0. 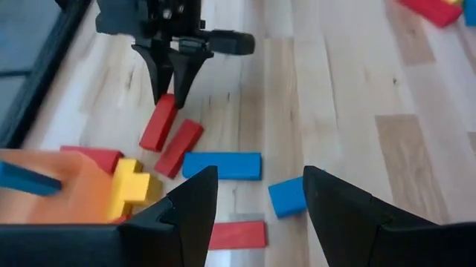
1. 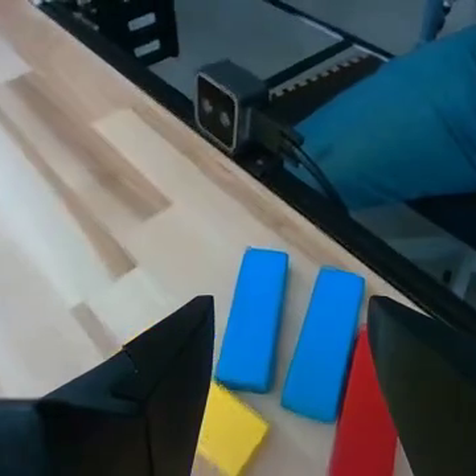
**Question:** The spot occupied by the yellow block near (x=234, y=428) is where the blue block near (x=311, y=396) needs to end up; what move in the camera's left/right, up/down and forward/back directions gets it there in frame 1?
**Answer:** left: 33 millimetres, down: 11 millimetres, back: 9 millimetres

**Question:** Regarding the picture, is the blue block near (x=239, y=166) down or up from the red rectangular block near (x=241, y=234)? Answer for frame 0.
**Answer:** up

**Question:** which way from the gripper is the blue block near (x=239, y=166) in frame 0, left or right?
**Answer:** left

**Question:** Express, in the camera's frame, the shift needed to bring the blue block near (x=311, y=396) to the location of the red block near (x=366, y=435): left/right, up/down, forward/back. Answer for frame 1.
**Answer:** right: 22 millimetres, down: 13 millimetres, back: 10 millimetres

